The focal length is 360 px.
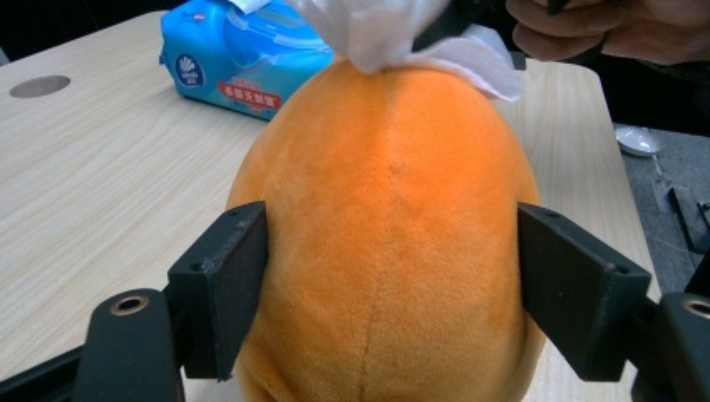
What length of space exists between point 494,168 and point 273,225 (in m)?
0.055

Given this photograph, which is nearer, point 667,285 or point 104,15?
point 667,285

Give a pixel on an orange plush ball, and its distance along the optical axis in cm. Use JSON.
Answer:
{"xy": [389, 243], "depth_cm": 7.1}

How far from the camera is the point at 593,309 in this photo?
0.211 ft

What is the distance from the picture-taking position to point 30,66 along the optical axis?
386 millimetres

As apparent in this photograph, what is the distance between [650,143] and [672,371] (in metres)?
1.735

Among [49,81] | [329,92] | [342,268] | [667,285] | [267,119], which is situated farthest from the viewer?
[667,285]

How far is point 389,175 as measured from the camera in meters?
0.077

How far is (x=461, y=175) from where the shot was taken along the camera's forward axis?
81 millimetres

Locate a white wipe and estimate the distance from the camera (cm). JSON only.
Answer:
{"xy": [392, 29], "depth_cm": 10.1}

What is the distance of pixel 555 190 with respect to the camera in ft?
0.800

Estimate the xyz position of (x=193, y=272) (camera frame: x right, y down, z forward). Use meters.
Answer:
(-0.027, 0.012, 0.062)

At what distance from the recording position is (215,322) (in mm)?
63

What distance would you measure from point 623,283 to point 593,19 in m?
0.165

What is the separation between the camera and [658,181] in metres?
1.270

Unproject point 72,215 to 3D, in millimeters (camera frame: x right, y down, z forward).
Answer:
(-175, 9, 224)

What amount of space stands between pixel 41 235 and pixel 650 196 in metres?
1.549

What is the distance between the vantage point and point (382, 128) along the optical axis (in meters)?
0.083

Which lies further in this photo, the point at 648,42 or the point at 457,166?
the point at 648,42
